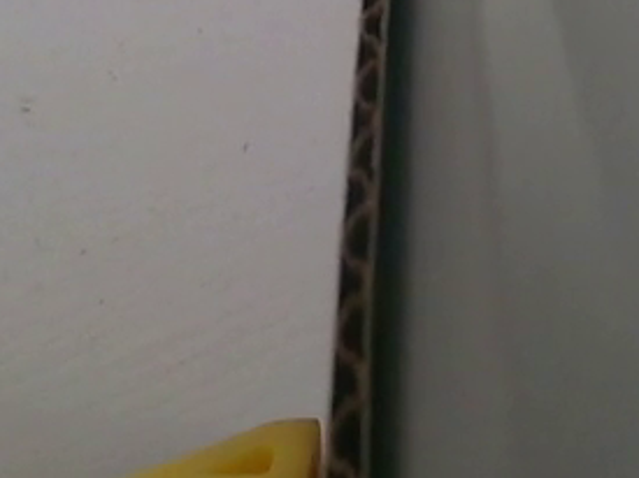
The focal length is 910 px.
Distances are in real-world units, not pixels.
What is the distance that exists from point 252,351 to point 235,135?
0.033 meters

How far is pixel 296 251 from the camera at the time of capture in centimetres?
14.4

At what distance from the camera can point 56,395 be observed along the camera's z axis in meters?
0.116

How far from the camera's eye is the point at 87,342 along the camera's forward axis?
120 millimetres

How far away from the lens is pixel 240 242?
5.44 inches

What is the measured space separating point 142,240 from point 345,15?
6.2cm

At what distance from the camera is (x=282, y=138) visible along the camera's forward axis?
14.8cm

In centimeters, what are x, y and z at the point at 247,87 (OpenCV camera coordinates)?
(-1.2, -2.5, 14.6)

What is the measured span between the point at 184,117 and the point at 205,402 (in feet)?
0.138

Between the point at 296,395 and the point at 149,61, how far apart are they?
0.054 meters

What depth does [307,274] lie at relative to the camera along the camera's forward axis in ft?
0.472

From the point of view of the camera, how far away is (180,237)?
0.132 meters

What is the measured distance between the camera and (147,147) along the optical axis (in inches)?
5.24

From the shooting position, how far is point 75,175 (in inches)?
4.93

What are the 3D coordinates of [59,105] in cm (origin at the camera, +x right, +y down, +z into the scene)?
(-3.6, -1.9, 12.6)

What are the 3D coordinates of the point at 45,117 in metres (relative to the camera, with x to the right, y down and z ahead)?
(-0.038, -0.017, 0.125)

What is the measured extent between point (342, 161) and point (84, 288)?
0.168 feet
